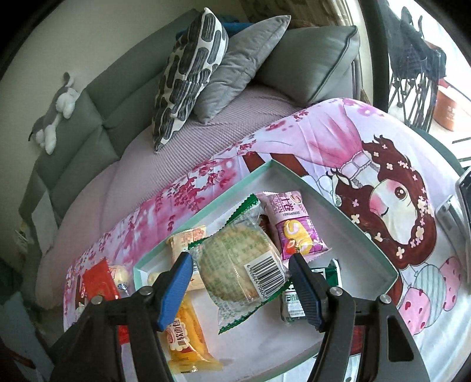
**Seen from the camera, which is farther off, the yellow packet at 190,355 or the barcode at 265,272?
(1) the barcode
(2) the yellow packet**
(2)

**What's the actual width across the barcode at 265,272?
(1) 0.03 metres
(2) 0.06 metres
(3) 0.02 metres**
(3)

